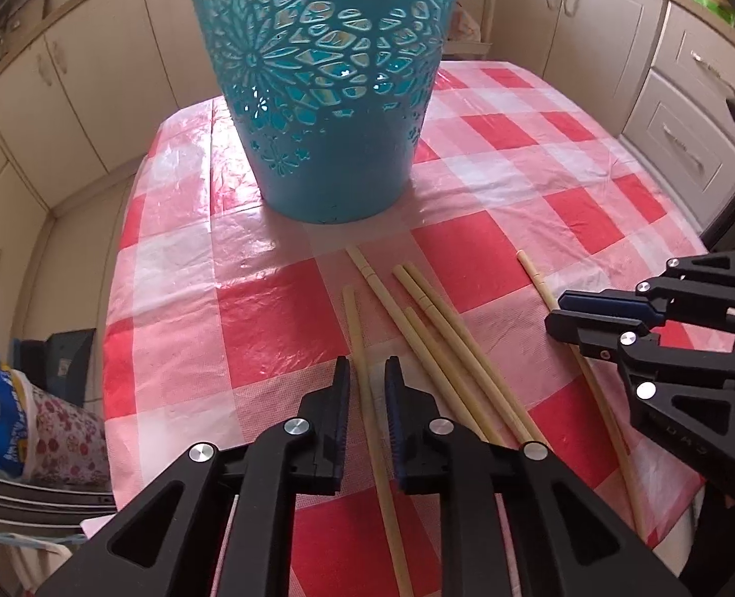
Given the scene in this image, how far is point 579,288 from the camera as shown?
0.153 metres

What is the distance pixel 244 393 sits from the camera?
0.123 m

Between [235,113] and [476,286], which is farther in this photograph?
[476,286]

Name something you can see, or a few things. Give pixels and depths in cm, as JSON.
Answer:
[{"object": "tall blue cut-out bin", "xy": [329, 111], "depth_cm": 10.5}, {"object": "red-checked tablecloth", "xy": [275, 313], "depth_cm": 14.3}]

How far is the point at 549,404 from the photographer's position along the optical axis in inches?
4.79

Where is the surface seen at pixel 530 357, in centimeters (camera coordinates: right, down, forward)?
(7.9, 2.9, 13.4)

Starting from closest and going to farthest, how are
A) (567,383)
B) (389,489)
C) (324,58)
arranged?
(324,58), (389,489), (567,383)

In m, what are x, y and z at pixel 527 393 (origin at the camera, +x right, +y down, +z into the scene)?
(0.074, 0.044, 0.125)

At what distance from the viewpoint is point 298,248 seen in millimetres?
163

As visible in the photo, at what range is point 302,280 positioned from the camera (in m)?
0.153

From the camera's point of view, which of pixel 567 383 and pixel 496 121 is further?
pixel 496 121

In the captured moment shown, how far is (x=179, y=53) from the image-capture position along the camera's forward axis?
580 millimetres

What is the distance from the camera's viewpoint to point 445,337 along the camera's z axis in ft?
0.457

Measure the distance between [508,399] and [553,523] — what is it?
0.283 ft

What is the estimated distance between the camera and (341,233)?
0.169 meters

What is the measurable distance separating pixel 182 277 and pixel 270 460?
12.8 centimetres

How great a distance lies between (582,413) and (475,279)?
0.299 feet

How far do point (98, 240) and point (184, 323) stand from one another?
3.281 ft
